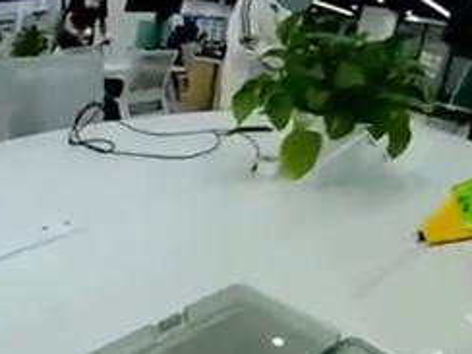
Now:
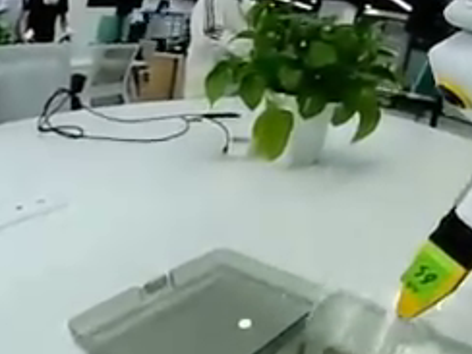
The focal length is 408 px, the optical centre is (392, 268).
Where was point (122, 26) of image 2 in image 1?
[162, 31]
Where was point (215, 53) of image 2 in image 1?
[250, 63]
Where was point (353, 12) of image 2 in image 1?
[393, 19]
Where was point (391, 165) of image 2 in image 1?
[421, 186]
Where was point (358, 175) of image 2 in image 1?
[387, 197]
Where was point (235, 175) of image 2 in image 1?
[260, 197]
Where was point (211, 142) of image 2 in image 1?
[241, 159]
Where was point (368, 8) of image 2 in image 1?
[409, 15]
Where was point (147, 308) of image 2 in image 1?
[160, 345]
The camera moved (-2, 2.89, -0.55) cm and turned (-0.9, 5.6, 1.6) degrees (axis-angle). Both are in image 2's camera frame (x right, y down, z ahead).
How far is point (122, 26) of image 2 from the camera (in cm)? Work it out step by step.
Same point in image 1: (162, 31)
Lens distortion: too large to triangulate
Depth by eye ≈ 255.9 cm
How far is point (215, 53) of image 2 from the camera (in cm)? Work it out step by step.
Same point in image 1: (250, 63)
Lens distortion: too large to triangulate
Depth by eye ≈ 131.1 cm
